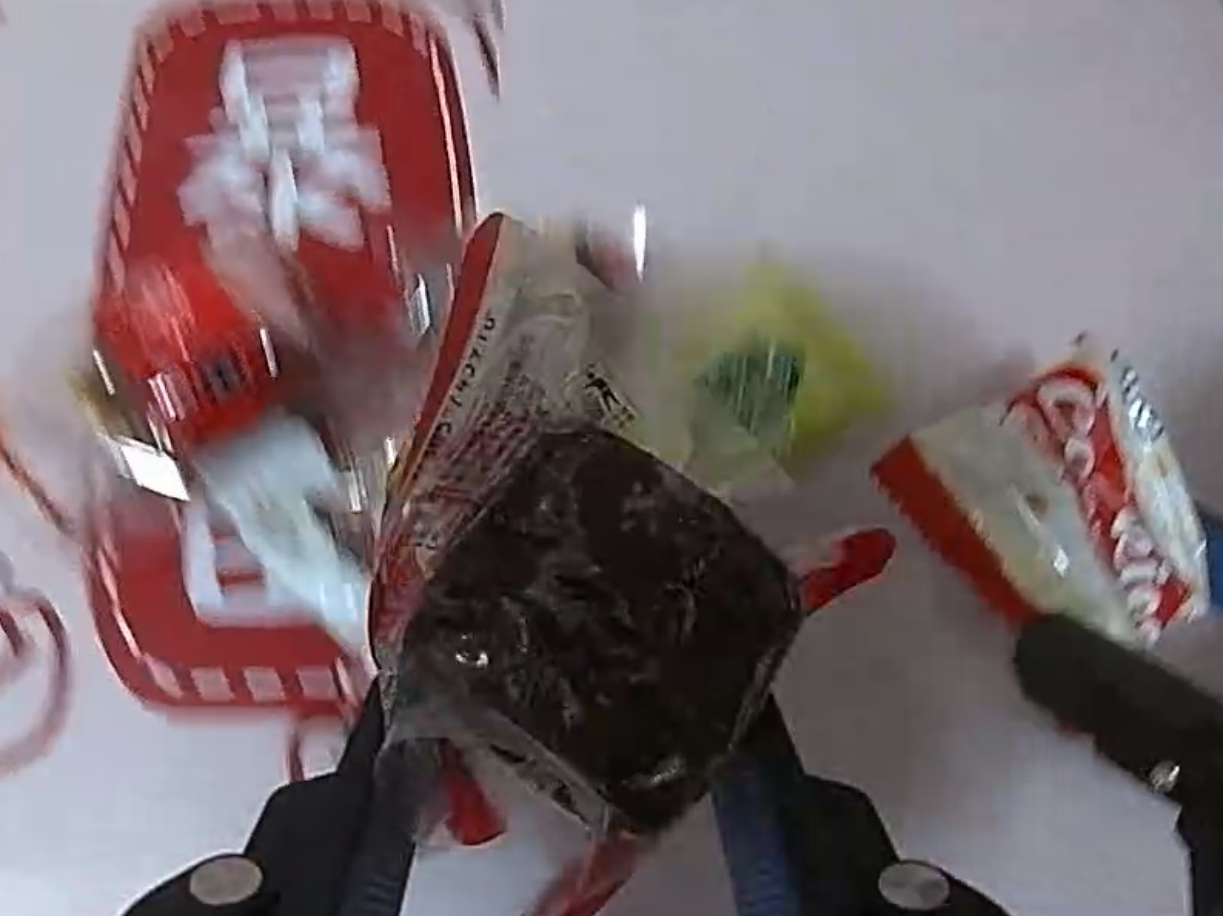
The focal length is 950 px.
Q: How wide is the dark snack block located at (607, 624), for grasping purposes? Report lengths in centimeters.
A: 3.7 centimeters
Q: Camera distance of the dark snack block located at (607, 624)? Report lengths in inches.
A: 3.9 inches
